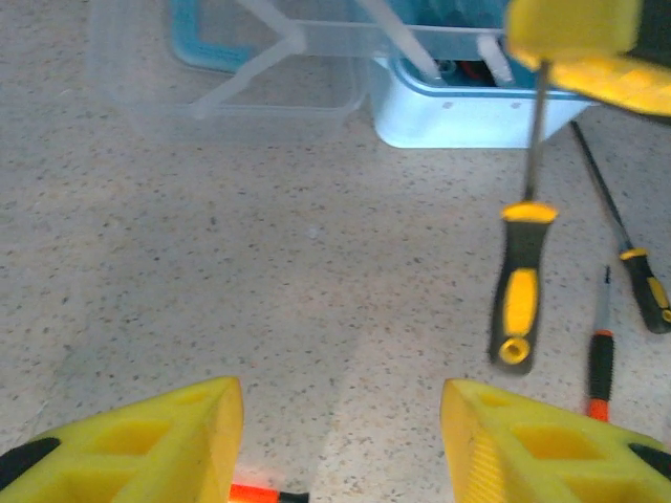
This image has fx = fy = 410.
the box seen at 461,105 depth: 246 mm.
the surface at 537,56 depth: 128 mm.
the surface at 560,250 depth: 296 mm.
